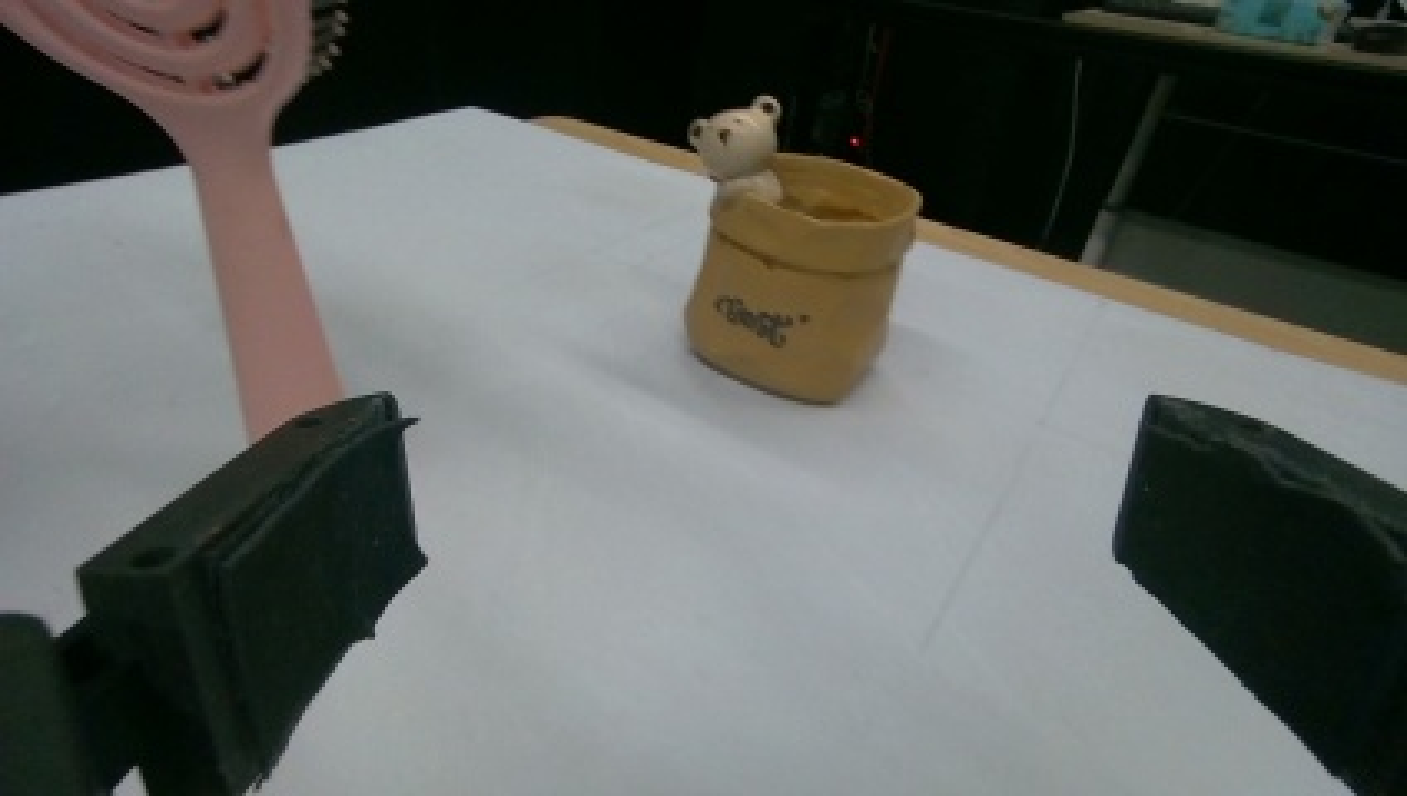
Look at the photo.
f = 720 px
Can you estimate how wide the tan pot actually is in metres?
0.072
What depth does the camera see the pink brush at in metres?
0.155
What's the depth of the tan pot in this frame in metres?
0.252
